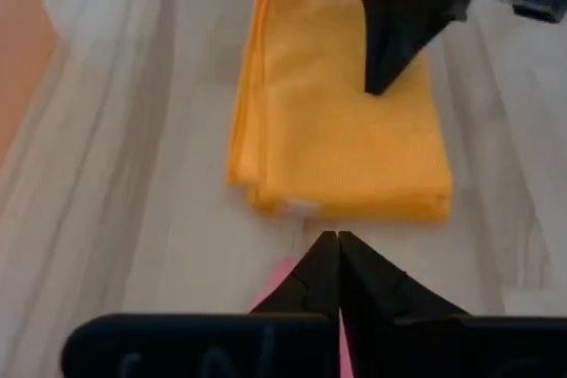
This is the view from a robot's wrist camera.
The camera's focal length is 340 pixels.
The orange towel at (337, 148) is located 13.0 centimeters from the end effector's fingertips.
